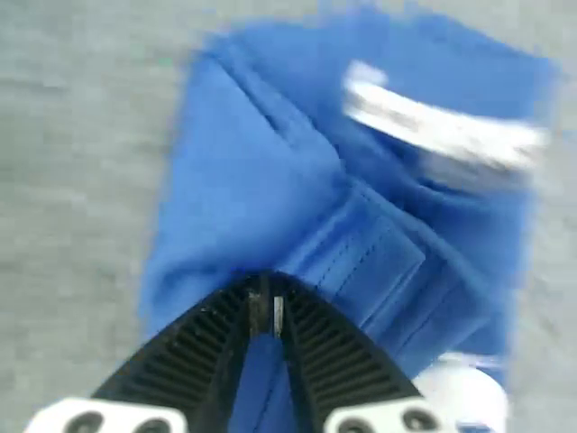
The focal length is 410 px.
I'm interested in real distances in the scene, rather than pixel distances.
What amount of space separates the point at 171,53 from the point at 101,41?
0.018 m

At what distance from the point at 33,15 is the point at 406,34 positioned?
0.331 feet

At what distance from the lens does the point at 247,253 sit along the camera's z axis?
12.2 cm

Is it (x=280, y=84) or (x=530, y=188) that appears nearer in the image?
(x=280, y=84)

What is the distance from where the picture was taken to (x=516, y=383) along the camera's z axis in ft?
0.521

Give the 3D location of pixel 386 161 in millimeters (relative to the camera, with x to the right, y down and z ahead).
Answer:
(27, -17, 121)

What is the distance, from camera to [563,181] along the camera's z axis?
144mm

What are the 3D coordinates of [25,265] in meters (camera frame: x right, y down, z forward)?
(-0.076, 0.014, 0.114)

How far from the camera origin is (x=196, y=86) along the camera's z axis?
4.45 inches

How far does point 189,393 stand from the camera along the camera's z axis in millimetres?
82

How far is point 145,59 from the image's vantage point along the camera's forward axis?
109 mm

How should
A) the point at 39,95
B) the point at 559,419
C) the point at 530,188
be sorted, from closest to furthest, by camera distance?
the point at 39,95 < the point at 530,188 < the point at 559,419

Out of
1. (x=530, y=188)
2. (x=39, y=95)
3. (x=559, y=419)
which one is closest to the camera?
(x=39, y=95)

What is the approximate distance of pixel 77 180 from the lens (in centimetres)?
11.2

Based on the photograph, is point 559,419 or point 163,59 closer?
point 163,59

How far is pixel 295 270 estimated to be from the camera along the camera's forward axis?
0.125 m

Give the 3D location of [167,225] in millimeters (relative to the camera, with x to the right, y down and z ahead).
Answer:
(-37, 3, 117)

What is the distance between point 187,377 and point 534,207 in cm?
12.6

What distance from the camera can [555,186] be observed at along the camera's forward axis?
0.470 feet

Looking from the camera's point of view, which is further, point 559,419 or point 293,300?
point 559,419

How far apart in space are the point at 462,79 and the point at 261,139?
63 millimetres

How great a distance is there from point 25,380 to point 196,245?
66 millimetres

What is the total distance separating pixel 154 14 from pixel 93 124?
0.109 feet
